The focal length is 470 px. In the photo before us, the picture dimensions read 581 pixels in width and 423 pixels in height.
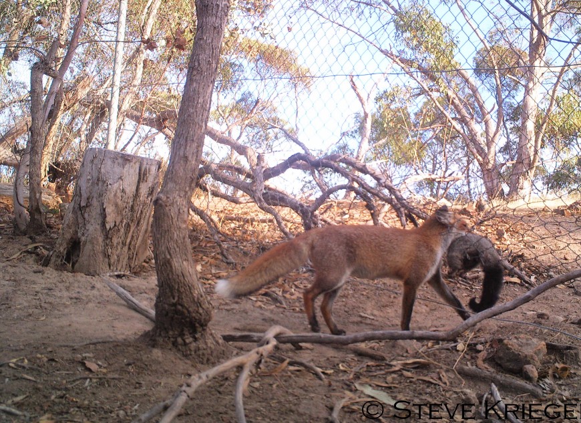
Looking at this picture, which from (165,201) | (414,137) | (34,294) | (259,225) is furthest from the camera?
(414,137)

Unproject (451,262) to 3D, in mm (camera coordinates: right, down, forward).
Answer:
(1845, 591, 5449)

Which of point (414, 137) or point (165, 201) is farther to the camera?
point (414, 137)

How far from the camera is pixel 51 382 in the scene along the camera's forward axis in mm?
2426

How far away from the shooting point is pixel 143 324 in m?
3.60

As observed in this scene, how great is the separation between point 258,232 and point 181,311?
363 cm

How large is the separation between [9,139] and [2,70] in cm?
194

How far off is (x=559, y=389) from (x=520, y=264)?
328 centimetres

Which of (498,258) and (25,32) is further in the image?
(25,32)

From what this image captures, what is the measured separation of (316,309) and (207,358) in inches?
74.6

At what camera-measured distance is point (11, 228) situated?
603 cm

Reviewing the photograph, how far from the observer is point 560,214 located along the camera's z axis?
5953 mm

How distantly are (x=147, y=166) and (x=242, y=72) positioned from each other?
10.2 feet

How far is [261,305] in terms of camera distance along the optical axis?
4.63m

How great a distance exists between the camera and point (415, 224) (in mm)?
5281

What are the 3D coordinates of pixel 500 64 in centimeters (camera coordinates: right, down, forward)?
(229, -160, 516)

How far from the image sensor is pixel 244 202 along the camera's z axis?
637 centimetres

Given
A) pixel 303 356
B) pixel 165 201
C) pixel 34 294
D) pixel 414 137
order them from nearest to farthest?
pixel 165 201
pixel 303 356
pixel 34 294
pixel 414 137

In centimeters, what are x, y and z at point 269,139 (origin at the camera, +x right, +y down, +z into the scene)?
(-28, -96, 628)

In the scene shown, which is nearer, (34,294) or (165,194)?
(165,194)

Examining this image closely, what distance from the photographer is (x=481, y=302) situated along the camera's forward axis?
4.56 m

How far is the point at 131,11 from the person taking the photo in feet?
29.6

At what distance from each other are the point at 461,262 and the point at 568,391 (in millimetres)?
2553
